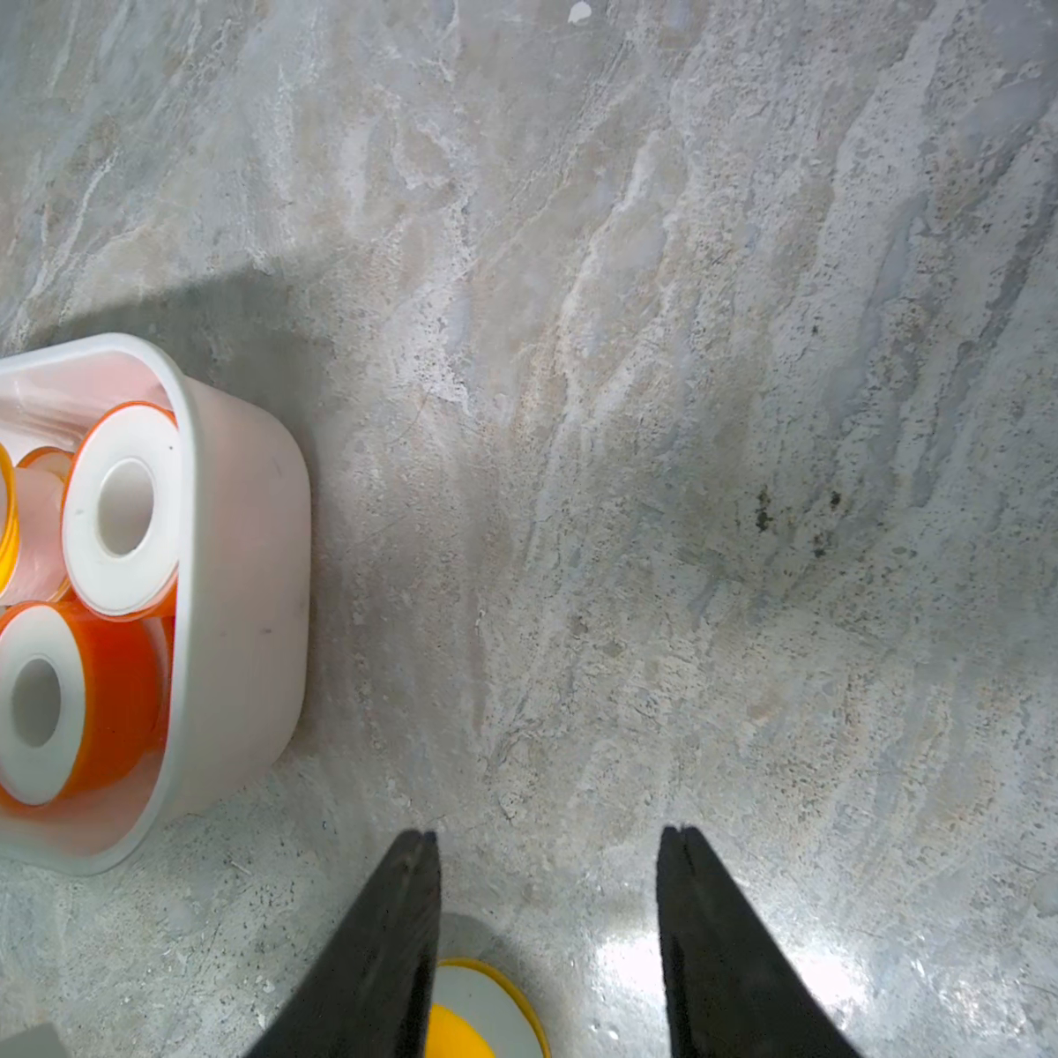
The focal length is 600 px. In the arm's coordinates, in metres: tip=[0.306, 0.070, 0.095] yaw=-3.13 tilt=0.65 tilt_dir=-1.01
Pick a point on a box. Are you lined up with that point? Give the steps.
Box: at (245, 549)
Spot straight below the gripper: (652, 725)
Gap right in the image ≈ -0.124 m
Gap up in the image ≈ 0.050 m
Image right, in the arm's axes = (cos(yaw), sin(yaw)) = (cos(-3.13), sin(-3.13)) = (-1.000, -0.012)
Image up, in the arm's axes = (-sin(yaw), cos(yaw)) = (0.012, -1.000)
Move = gap right · image right + gap up · image up = -0.124 · (-1.000, -0.012) + 0.050 · (0.012, -1.000) = (0.125, -0.049) m
Goal = tip + move = (0.306, 0.070) + (0.125, -0.049) = (0.431, 0.021) m
Length of the move = √(0.125² + (-0.049)²) = 0.134 m
Lined up (within 0.02 m)? 0.134 ≥ 0.02, so no
